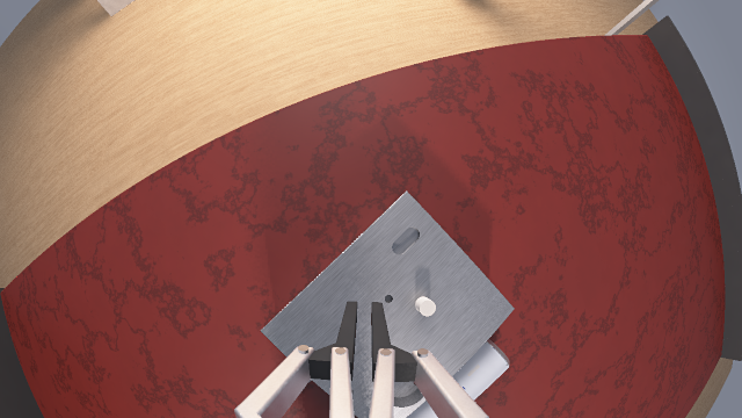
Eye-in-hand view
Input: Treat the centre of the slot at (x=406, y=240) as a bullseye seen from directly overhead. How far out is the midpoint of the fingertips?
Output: 5.8 centimetres
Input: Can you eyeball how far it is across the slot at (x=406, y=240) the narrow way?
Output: 1.3 centimetres
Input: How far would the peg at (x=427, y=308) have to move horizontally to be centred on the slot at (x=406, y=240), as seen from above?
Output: 5.8 centimetres
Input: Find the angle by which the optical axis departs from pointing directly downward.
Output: 9°
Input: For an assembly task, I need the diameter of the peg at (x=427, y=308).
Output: 1.4 centimetres
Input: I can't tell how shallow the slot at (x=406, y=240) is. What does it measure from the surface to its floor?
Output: 0.6 centimetres
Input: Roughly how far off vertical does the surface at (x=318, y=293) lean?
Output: 90°
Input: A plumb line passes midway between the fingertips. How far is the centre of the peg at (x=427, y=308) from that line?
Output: 5.8 centimetres
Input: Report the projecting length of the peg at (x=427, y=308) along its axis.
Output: 1.6 centimetres
